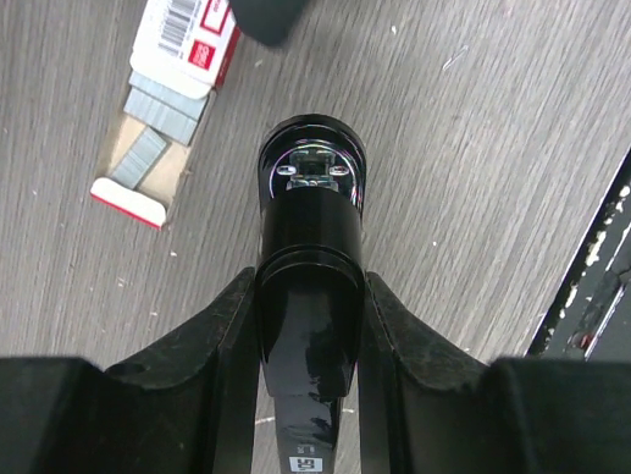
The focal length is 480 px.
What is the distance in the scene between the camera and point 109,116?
0.22 m

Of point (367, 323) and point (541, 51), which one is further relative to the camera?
point (541, 51)

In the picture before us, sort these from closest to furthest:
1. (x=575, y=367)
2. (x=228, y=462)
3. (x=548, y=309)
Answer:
(x=575, y=367) < (x=228, y=462) < (x=548, y=309)

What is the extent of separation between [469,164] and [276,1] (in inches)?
4.94

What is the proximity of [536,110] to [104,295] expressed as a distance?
0.22 metres

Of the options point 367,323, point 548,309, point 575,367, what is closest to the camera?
point 575,367

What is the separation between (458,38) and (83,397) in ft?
0.65

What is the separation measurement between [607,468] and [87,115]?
24.3 centimetres

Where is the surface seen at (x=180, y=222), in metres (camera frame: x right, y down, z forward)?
(-0.065, -0.007, 0.231)

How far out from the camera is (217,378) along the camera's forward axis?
7.2 centimetres

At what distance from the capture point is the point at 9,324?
0.854 feet

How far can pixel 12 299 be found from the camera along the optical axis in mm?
256

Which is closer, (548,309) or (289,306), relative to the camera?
(289,306)

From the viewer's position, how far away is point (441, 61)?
7.72 inches

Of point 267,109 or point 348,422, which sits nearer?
point 267,109

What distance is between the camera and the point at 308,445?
0.14m

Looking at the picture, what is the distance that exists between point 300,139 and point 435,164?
77 mm

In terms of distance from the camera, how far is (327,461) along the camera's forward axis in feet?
0.49

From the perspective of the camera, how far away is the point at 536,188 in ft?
0.67

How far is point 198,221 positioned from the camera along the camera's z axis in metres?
0.23

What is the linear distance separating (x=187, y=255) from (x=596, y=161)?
0.614 feet

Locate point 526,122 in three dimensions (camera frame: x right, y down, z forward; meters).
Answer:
(0.088, -0.047, 0.197)

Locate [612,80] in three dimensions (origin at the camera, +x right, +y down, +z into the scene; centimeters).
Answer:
(11.8, -6.3, 18.8)
